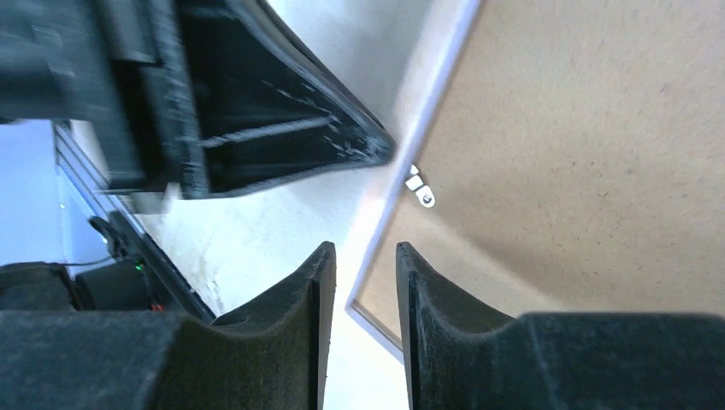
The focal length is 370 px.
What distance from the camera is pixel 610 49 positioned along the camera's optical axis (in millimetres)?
122

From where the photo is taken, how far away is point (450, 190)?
17.0 centimetres

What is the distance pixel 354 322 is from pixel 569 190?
147mm

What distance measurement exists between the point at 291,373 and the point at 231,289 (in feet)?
0.934

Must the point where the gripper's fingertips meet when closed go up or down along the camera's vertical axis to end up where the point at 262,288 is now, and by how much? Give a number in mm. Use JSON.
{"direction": "down", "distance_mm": 46}

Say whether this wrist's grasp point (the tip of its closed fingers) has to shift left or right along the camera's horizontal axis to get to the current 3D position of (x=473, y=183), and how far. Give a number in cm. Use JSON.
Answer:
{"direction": "right", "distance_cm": 4.7}

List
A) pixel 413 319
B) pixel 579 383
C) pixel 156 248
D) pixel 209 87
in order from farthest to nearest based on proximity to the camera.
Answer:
pixel 156 248 > pixel 209 87 > pixel 413 319 > pixel 579 383

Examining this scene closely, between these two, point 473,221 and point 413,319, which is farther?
point 473,221

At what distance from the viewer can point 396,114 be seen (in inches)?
7.20

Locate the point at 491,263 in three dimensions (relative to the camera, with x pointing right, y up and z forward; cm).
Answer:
(5.4, -2.3, 16.6)

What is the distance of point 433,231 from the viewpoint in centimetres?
18.1

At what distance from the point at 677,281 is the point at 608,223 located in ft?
0.093

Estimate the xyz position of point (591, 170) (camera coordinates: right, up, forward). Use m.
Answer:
(0.081, 0.015, 0.134)

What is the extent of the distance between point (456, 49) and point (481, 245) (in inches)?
3.33

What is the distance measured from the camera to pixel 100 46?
0.093m

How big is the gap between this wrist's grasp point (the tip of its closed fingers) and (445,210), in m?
0.047

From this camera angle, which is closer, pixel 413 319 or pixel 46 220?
pixel 413 319

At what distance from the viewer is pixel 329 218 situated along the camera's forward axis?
22.8 centimetres

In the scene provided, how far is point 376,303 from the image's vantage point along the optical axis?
0.216 meters

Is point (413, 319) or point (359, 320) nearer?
point (413, 319)

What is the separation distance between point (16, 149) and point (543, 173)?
67.0 cm

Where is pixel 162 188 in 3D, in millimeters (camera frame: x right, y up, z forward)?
(-68, 8, 122)

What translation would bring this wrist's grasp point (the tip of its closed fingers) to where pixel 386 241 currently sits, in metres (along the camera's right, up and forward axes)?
(0.011, -0.001, 0.051)

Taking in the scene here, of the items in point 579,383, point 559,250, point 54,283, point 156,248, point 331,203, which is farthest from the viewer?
point 156,248

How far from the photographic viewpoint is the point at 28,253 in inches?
23.76

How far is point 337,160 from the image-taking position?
0.156m

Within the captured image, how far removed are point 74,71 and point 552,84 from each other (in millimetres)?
149
